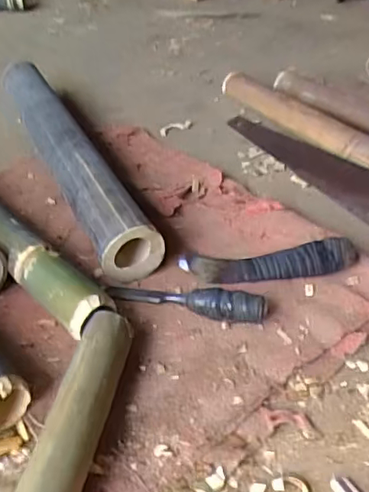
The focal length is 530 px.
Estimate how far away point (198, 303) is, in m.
0.62
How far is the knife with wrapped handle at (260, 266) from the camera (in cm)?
68.1
